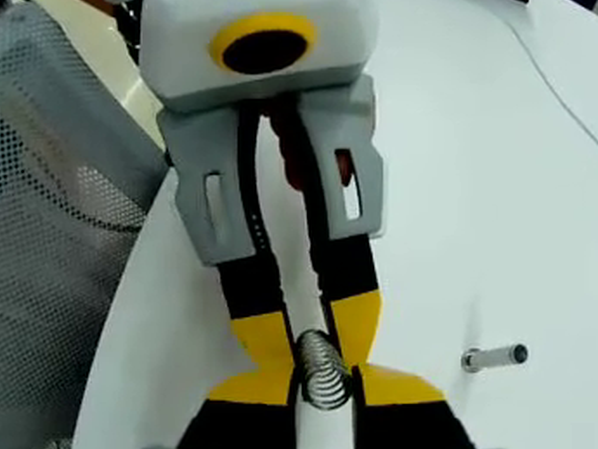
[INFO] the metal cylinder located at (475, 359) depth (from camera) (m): 0.20
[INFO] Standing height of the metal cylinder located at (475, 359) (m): 0.06
